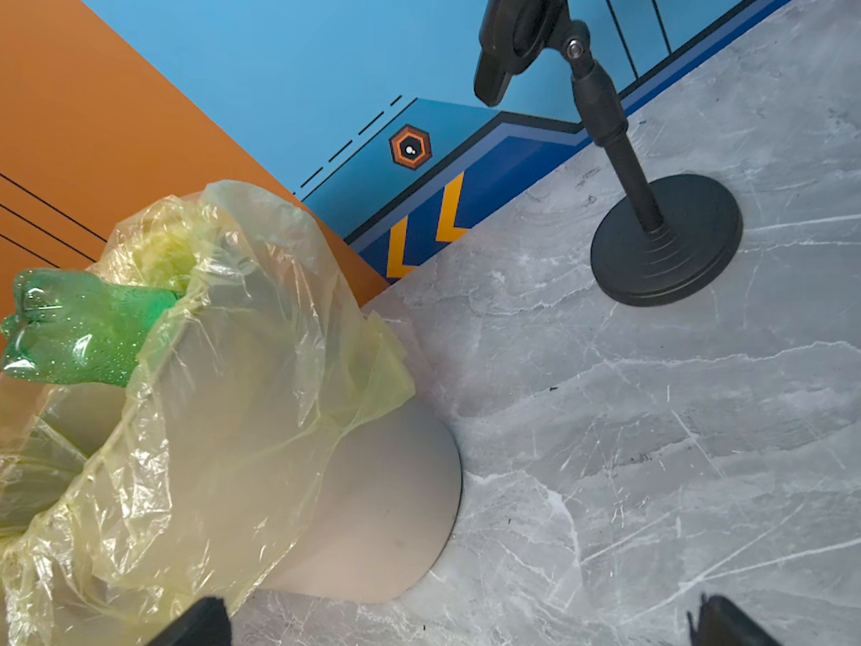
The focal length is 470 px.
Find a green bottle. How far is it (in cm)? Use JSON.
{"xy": [79, 325], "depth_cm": 28.6}
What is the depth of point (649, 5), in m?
0.44
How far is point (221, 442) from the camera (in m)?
0.21
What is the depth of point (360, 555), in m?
0.32
